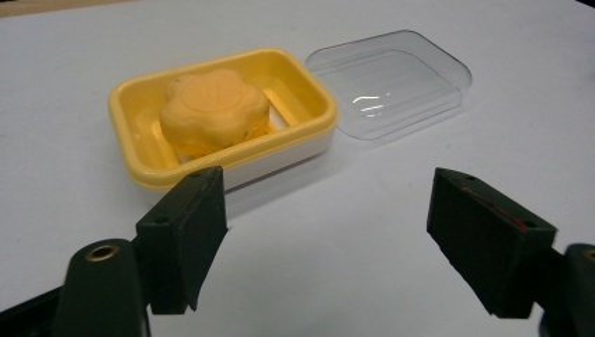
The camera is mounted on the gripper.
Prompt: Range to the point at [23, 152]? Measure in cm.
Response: It's 19.8 cm away.

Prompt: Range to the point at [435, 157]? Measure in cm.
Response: It's 22.4 cm away.

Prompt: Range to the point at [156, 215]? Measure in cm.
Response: It's 7.0 cm away.

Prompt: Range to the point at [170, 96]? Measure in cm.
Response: It's 18.0 cm away.

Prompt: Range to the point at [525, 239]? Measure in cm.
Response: It's 6.4 cm away.

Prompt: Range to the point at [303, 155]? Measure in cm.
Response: It's 19.6 cm away.

